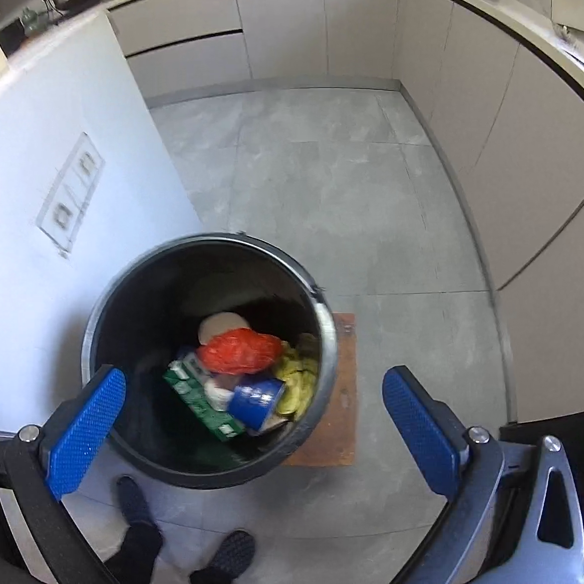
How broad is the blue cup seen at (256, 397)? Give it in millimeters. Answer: ~52 millimeters.
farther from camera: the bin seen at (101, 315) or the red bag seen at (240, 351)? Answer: The red bag.
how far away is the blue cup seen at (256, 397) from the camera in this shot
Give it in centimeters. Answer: ~34.1 centimeters.
